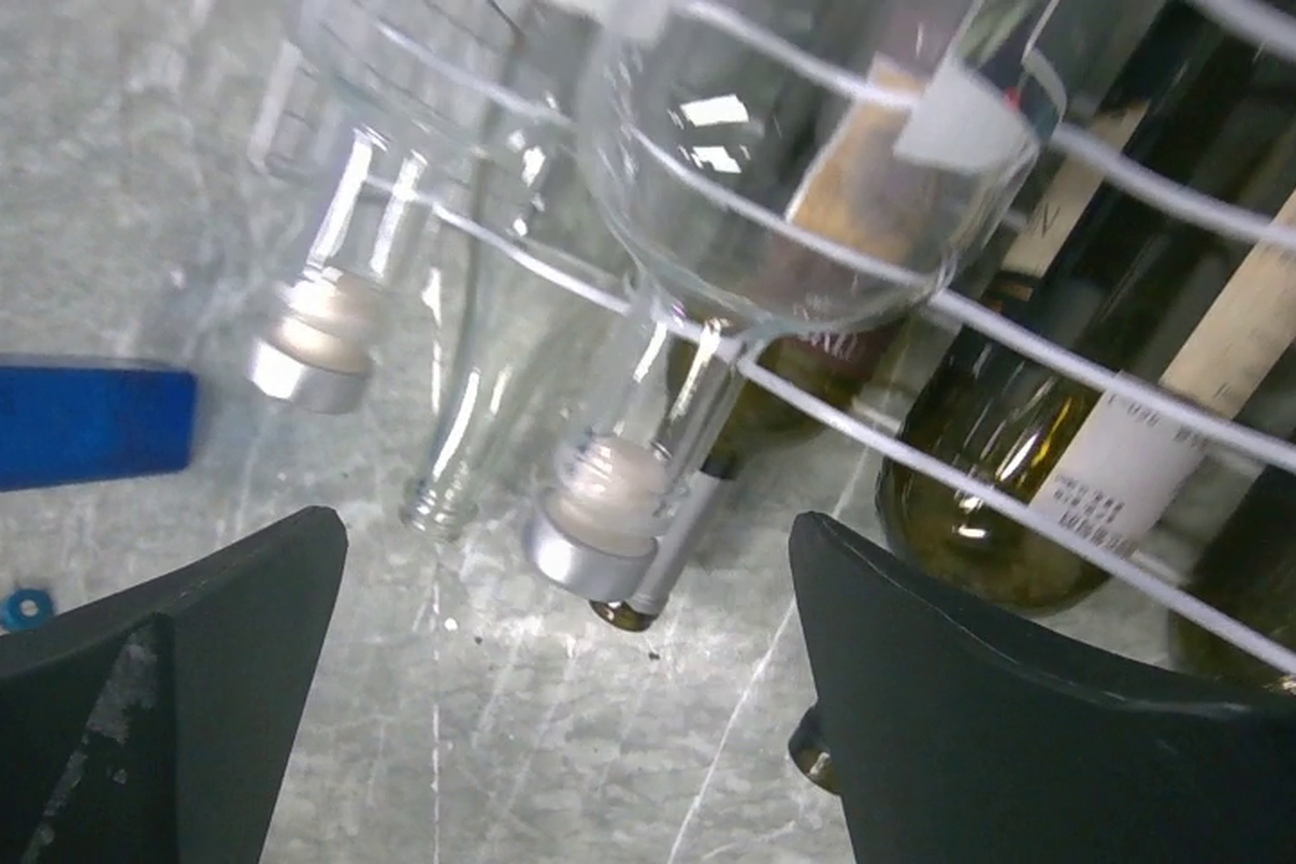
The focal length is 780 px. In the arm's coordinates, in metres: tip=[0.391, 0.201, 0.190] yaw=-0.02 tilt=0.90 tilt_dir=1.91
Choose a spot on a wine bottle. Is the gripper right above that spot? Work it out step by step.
Wine bottle: pixel (1205, 301)
Spot straight below the gripper: (630, 502)
Offset right in the picture ≈ 0.127 m
Offset up in the picture ≈ 0.049 m
Picture right, in the arm's axes = (cos(yaw), sin(yaw)) = (cos(-0.02), sin(-0.02)) = (1.000, -0.020)
Picture up, in the arm's axes = (-sin(yaw), cos(yaw)) = (0.020, 1.000)
Move = offset right · picture right + offset up · picture up = 0.127 · (1.000, -0.020) + 0.049 · (0.020, 1.000) = (0.128, 0.046) m
Target = tip + move = (0.391, 0.201) + (0.128, 0.046) = (0.519, 0.247) m
Distance to move = √(0.128² + 0.046²) = 0.136 m
Lined up (within 0.02 m)? 0.136 ≥ 0.02, so no
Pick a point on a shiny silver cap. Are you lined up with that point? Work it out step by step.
Shiny silver cap: pixel (602, 575)
Spot straight below the gripper: (630, 502)
Offset right in the picture ≈ -0.007 m
Offset up in the picture ≈ -0.018 m
Picture right, in the arm's axes = (cos(yaw), sin(yaw)) = (cos(-0.02), sin(-0.02)) = (1.000, -0.020)
Picture up, in the arm's axes = (-sin(yaw), cos(yaw)) = (0.020, 1.000)
Move = offset right · picture right + offset up · picture up = -0.007 · (1.000, -0.020) + (-0.018) · (0.020, 1.000) = (-0.007, -0.018) m
Target = tip + move = (0.391, 0.201) + (-0.007, -0.018) = (0.384, 0.183) m
Distance to move = √((-0.007)² + (-0.018)²) = 0.019 m
Lined up (within 0.02 m)? 0.019 < 0.02, so yes
